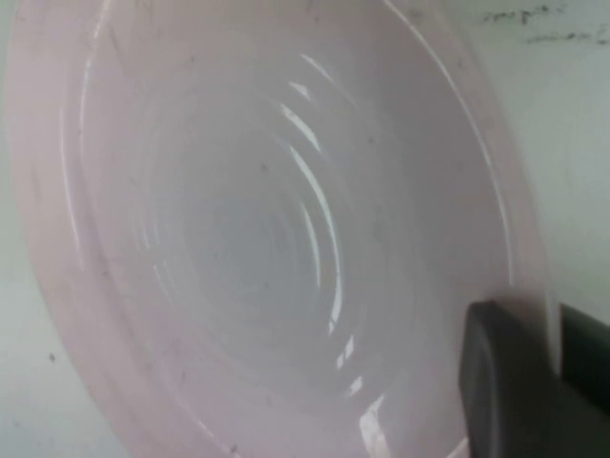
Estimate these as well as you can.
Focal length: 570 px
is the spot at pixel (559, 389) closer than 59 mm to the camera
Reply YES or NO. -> NO
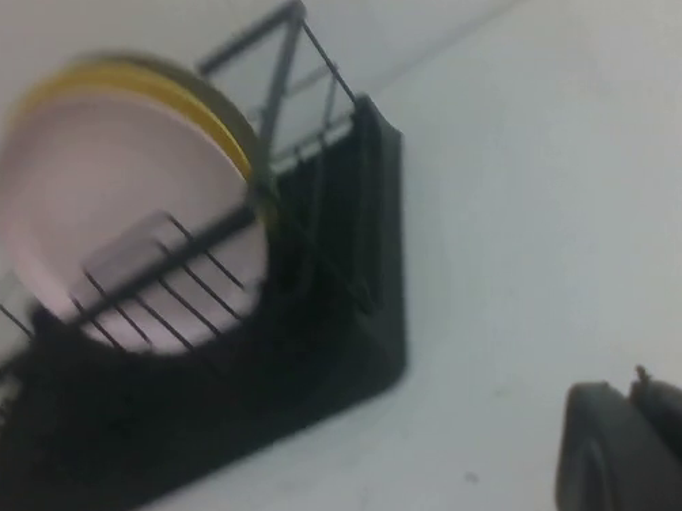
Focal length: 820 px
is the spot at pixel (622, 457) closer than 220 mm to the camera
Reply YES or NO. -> YES
